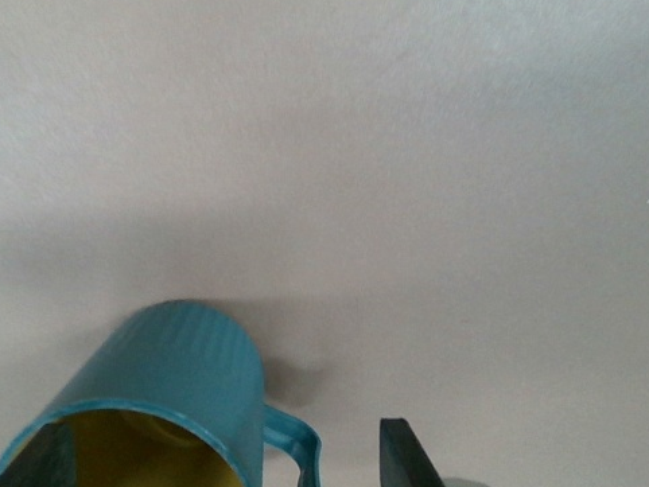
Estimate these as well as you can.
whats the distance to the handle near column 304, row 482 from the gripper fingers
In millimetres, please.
60 millimeters.

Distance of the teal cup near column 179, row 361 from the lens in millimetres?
The camera is 178 millimeters from the teal cup near column 179, row 361.

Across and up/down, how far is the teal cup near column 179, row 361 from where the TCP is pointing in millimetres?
Correction is 17 millimeters to the left and 17 millimeters up.

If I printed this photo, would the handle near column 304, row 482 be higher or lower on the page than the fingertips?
In the photo, the handle near column 304, row 482 appears lower than the fingertips.

